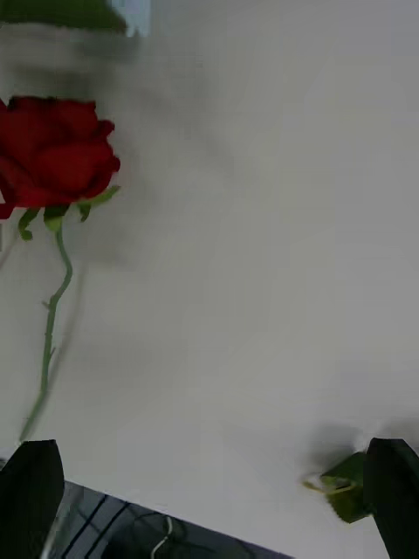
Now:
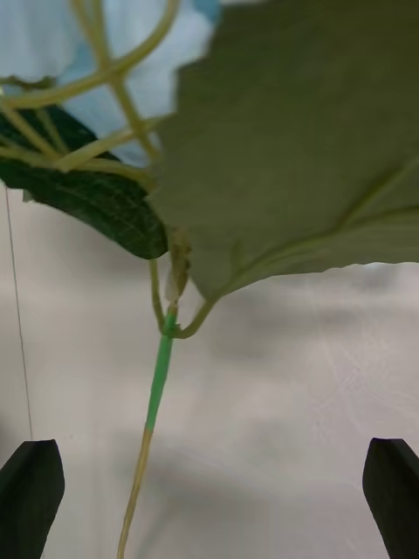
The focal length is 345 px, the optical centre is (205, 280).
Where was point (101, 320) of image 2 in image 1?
out of view
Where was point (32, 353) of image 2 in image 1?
out of view
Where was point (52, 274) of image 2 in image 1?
out of view
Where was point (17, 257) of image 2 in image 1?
out of view
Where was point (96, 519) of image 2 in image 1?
out of view
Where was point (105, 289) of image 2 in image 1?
out of view
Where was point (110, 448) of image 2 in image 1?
out of view
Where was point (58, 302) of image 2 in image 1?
out of view
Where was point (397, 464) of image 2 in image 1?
on the gripper
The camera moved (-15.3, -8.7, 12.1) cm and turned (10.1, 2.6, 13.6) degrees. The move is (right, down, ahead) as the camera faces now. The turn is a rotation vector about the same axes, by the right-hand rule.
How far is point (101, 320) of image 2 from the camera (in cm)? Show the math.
In image 1: out of view, so can't triangulate
Estimated depth ≈ 13.8 cm
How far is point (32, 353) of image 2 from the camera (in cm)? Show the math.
In image 1: out of view, so can't triangulate
Estimated depth ≈ 14.3 cm
